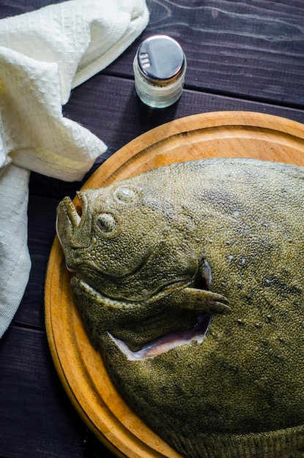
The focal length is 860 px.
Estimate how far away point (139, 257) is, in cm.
67.8
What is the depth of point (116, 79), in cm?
80.1
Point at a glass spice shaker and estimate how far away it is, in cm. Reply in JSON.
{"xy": [159, 71], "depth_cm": 72.8}
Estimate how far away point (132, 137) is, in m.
0.787
